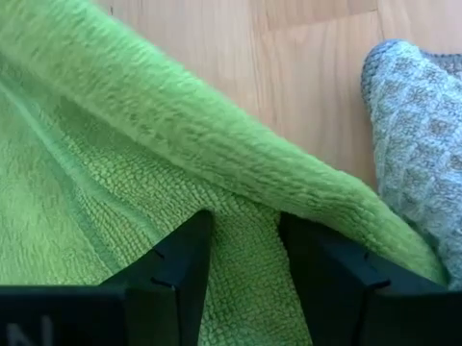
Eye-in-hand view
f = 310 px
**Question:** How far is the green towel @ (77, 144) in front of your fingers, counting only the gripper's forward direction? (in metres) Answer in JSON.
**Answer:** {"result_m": 0.017}

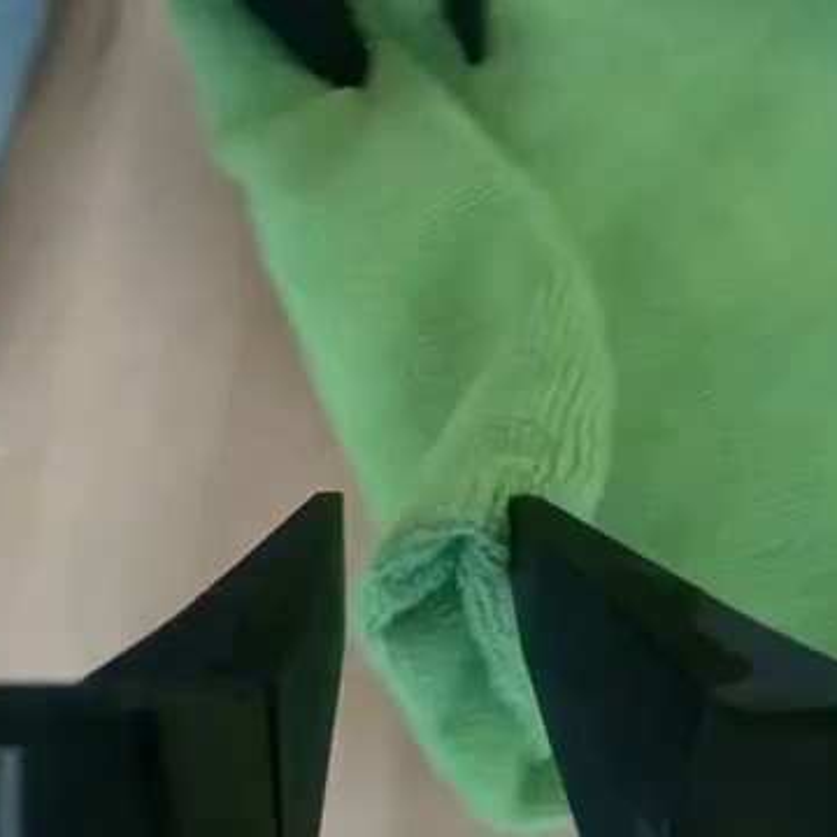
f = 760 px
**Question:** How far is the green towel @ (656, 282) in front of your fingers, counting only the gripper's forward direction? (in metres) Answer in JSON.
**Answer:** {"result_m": 0.067}

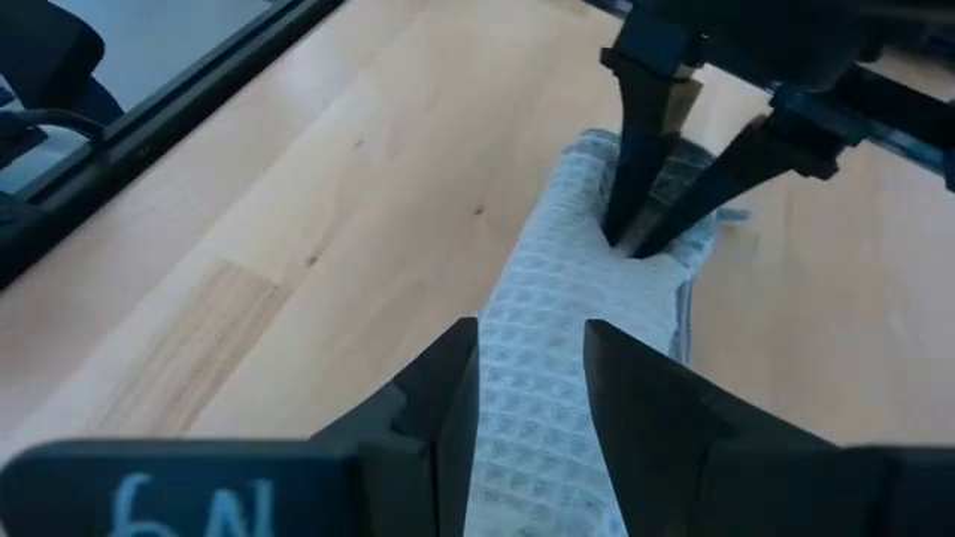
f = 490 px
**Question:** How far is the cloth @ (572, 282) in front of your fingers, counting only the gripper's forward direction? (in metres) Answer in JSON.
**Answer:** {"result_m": 0.083}

